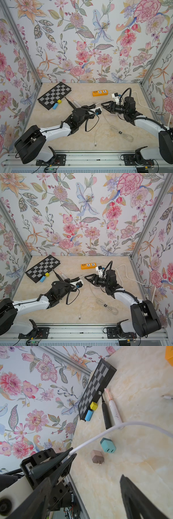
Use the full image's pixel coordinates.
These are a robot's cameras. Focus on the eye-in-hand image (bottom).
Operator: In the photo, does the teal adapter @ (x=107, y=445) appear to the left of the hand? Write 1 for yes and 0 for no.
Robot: 0
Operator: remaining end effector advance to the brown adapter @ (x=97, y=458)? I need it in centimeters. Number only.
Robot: 21.9
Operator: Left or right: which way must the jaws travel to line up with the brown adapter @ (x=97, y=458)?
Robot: right
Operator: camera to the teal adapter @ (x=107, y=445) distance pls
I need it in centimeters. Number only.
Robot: 32.5
